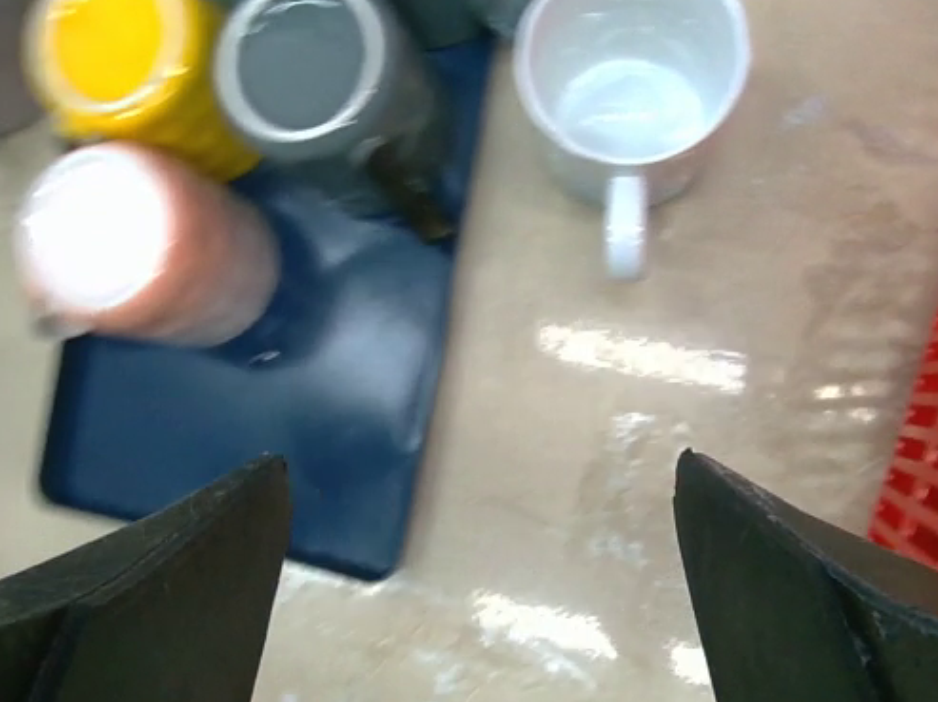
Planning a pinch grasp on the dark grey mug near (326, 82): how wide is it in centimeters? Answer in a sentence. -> The real width of the dark grey mug near (326, 82) is roughly 7.6 cm.
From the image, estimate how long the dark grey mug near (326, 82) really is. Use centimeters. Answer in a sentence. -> Physically, the dark grey mug near (326, 82) is about 11.4 cm in length.
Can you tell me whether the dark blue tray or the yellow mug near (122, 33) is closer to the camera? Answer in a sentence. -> For the dark blue tray versus the yellow mug near (122, 33), closer to the camera is the yellow mug.
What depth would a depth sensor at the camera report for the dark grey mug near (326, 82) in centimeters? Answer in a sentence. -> Along the camera's viewing axis, the dark grey mug near (326, 82) is 30.5 cm out.
